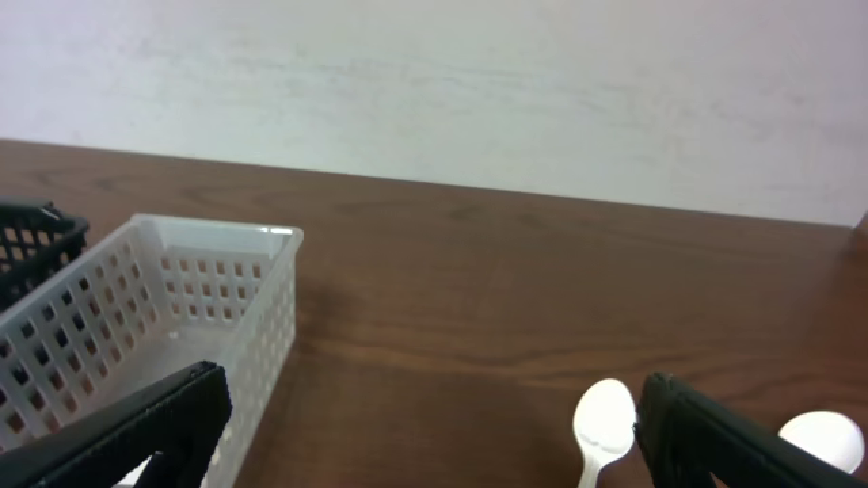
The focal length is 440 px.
Does hugging the left side of the frame give more or less clearance from the white basket at (172,297) than hugging the right side?
=> less
Where should a highlight box go to cover the spoon at (604,419), right or left?
=> right
